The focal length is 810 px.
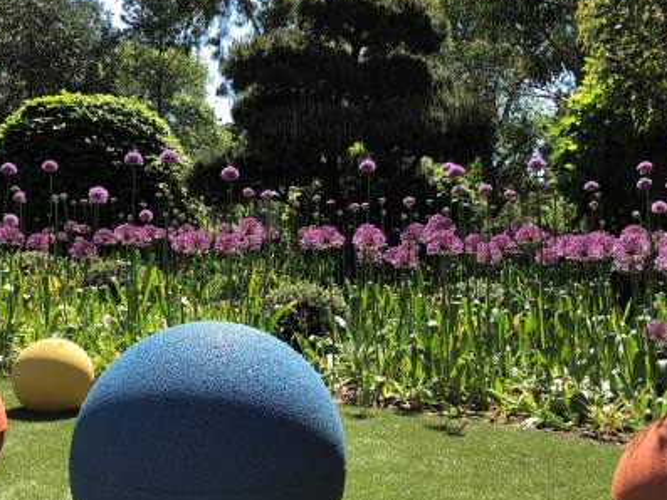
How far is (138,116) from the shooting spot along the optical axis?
14.8 meters

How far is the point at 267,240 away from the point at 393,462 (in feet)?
16.6

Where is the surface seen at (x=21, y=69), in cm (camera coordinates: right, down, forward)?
(-1193, -689, 3046)

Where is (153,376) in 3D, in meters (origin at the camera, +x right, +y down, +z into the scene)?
(-0.79, 0.56, 3.50)

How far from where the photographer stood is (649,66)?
19.8 ft

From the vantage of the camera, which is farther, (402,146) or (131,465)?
(402,146)

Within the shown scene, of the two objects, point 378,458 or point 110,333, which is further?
point 110,333

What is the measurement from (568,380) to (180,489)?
15.4ft

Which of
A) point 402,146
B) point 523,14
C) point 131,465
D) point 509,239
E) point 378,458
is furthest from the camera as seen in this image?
point 523,14

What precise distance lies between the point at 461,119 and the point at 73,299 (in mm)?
7679

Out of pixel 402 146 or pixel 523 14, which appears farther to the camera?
pixel 523 14

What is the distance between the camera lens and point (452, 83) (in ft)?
49.9

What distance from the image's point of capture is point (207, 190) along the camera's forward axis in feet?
47.9

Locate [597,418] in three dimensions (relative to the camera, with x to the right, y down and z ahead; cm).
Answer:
(215, 138, 671)

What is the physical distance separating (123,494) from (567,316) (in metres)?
5.23

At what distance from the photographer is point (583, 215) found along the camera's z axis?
12.9m

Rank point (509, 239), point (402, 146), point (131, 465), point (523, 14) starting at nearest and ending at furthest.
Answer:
point (131, 465), point (509, 239), point (402, 146), point (523, 14)

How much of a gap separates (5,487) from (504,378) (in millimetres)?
4491

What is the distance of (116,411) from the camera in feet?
11.4

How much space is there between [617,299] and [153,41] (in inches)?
1286

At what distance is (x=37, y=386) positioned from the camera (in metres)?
7.11

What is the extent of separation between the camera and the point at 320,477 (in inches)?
138

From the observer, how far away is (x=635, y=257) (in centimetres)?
755
